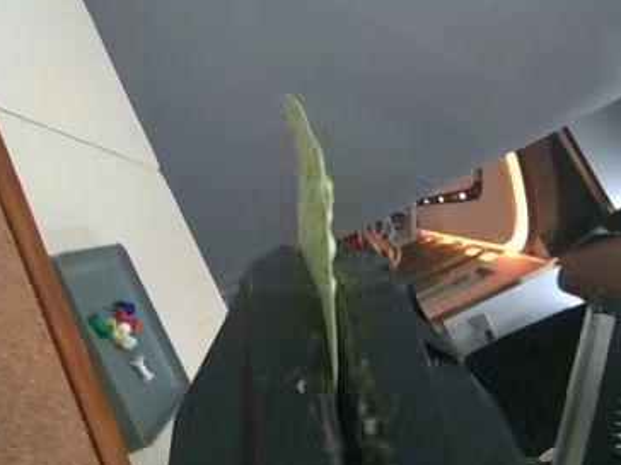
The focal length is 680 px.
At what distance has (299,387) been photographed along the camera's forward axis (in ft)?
0.21

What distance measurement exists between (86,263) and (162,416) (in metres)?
0.08

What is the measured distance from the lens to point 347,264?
3.17 inches

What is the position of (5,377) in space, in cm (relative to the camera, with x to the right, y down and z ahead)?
(-9.2, 4.4, 19.4)

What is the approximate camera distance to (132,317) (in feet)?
1.08

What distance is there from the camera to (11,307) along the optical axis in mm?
216

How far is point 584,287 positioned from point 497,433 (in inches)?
33.91

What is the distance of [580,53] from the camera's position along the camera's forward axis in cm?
92.4

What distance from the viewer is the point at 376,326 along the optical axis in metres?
0.07

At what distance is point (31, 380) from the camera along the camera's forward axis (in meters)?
0.21

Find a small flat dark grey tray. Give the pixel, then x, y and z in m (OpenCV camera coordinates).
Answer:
(121, 341), at (-0.087, 0.051, 0.304)

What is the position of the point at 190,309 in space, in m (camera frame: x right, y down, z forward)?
(-0.084, 0.054, 0.460)

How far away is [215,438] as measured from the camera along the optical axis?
0.06 m

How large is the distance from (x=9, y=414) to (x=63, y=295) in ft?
0.27

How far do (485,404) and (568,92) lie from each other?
98.4cm
